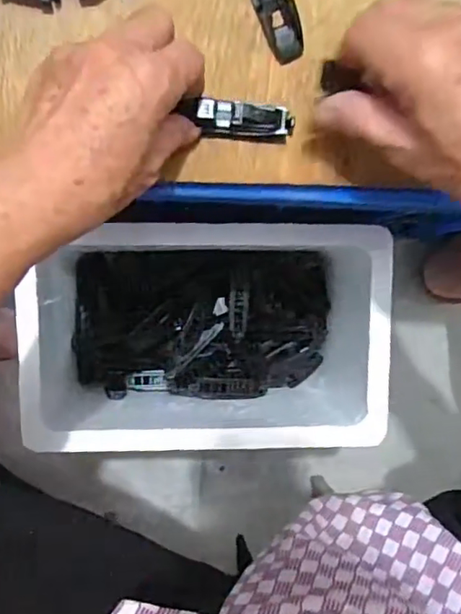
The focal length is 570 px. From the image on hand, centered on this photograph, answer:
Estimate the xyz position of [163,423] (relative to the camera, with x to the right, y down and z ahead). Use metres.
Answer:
(-0.060, 0.104, 0.501)

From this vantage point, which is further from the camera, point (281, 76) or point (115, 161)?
point (281, 76)

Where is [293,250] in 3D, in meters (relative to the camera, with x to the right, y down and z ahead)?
(0.063, -0.056, 0.576)

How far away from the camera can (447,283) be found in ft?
2.13

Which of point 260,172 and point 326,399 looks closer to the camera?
point 260,172

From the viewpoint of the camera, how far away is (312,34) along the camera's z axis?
0.34m

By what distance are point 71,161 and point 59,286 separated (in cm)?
28.6

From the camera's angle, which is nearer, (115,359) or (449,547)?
(449,547)

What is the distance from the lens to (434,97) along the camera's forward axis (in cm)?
26.2

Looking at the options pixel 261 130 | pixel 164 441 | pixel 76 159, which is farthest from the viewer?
pixel 164 441

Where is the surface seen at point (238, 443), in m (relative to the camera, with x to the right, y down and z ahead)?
(0.007, 0.116, 0.476)

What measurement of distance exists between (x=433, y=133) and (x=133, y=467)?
0.54 meters

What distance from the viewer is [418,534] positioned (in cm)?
37.2

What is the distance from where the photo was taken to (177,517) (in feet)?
2.24

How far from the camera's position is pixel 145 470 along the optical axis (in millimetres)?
685

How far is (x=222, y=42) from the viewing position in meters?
0.34

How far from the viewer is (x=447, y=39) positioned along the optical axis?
0.868 ft

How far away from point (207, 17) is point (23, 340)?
27.1 centimetres

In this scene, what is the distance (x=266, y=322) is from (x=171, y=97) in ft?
1.12

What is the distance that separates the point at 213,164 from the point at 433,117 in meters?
0.13

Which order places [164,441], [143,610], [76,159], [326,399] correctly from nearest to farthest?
[76,159] < [143,610] < [164,441] < [326,399]

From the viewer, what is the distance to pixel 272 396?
585mm
